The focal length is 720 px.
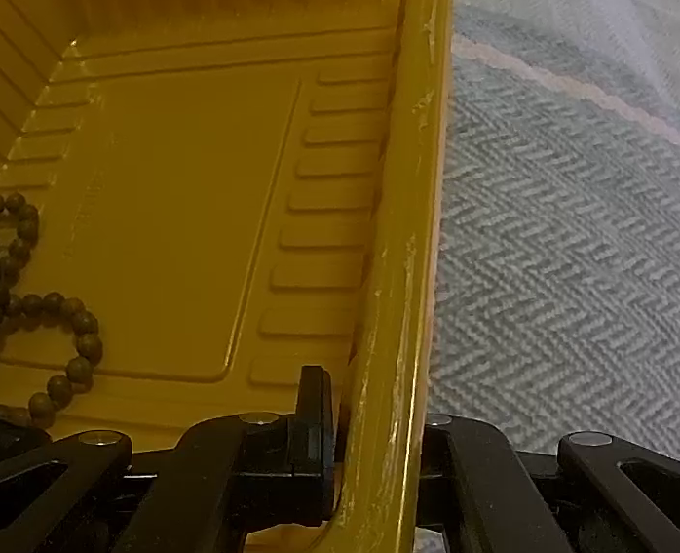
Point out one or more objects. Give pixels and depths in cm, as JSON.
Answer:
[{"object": "ribbed yellow tray", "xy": [186, 123], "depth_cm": 26.1}]

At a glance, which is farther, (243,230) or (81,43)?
(81,43)

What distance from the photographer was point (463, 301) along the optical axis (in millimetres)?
287

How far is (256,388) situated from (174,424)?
25 millimetres

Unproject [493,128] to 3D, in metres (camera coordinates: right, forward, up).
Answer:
(0.079, 0.362, 0.075)

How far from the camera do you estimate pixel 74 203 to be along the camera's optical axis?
0.816 ft

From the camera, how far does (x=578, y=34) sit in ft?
1.541

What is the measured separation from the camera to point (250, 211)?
0.757 ft

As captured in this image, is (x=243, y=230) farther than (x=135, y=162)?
No

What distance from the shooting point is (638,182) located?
1.252 ft

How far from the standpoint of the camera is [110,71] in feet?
0.951

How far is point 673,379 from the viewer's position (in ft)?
1.013

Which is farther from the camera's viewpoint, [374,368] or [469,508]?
[374,368]

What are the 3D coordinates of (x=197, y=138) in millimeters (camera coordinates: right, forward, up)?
(-51, 255, 49)

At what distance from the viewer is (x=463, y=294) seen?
29.0 cm

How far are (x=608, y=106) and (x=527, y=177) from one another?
4.69 inches

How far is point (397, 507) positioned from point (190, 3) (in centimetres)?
25.4

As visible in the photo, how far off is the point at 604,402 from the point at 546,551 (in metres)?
0.239
